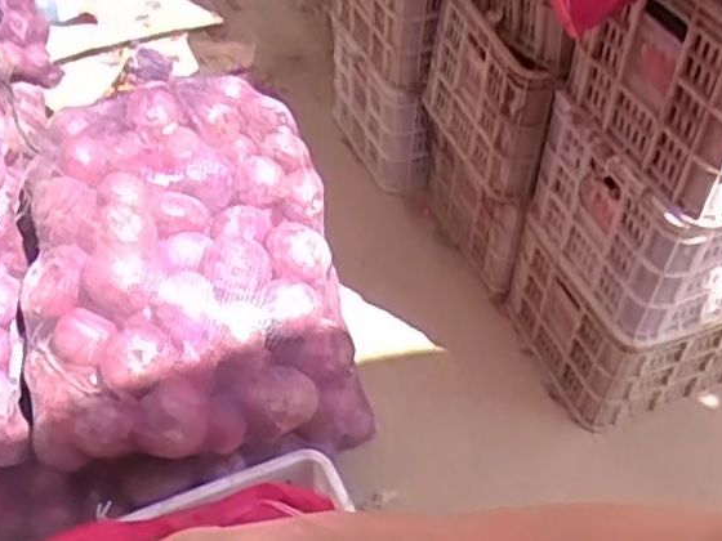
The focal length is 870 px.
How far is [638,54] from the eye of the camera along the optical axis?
111.5 cm

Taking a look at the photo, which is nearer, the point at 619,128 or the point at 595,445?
the point at 619,128

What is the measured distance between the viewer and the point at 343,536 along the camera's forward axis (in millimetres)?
445

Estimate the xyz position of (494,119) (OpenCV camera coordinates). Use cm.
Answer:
(21.7, -24.7, 142.7)

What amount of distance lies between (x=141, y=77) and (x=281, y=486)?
64.5 cm

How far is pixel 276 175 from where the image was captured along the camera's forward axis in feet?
4.126

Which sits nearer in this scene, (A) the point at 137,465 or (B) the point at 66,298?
(B) the point at 66,298

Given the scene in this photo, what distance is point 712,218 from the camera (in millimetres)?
1145

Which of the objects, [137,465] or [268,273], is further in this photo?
[137,465]

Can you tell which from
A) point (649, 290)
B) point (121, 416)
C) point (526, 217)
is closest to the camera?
point (121, 416)

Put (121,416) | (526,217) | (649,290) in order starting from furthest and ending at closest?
(526,217) > (649,290) > (121,416)

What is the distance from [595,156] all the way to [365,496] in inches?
26.89

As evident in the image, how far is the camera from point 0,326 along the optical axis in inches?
47.78

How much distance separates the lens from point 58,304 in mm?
1156

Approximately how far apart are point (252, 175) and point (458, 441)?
62.1 centimetres

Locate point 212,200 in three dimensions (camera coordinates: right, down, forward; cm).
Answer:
(-21.6, -10.2, 125.6)

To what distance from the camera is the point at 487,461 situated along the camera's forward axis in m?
1.530

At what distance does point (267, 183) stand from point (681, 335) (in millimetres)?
691

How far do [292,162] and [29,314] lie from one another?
42.6 centimetres

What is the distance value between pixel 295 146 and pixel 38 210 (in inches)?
15.01

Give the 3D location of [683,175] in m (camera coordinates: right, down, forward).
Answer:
(0.423, -0.124, 1.158)

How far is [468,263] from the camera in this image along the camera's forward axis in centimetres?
178.1

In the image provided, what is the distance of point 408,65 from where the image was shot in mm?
1656
